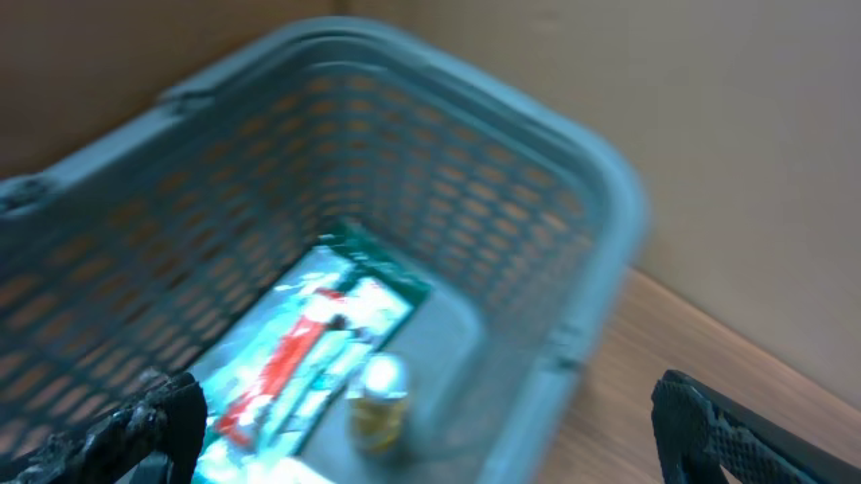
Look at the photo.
Does the small pale-capped bottle at x=381, y=394 lie closer than 50 centimetres to the tips of the claw? (yes/no)
Answer:
yes
How far forward until the jaws are level with the green-and-red flat packet at x=316, y=342 in cm? Roughly is fine.
Answer:
Measured along the approach axis, the fingertips are short of the green-and-red flat packet at x=316, y=342 by 28 centimetres.
Test item: indicate whether the green-and-red flat packet at x=316, y=342 is located left or right of the gripper.
Answer:
In the photo, the green-and-red flat packet at x=316, y=342 is found to the left of the gripper.
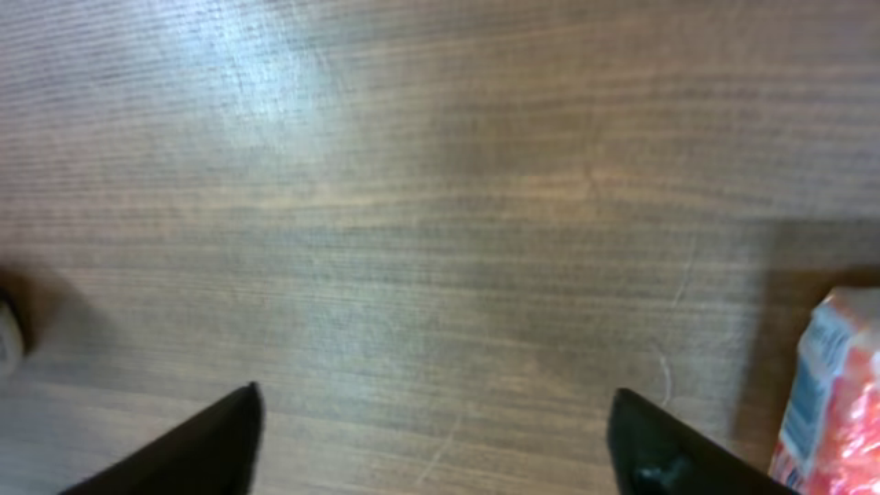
Test item: indicate whether the red box at x=832, y=400 is located left or right of the gripper.
Answer:
In the photo, the red box at x=832, y=400 is found to the right of the gripper.
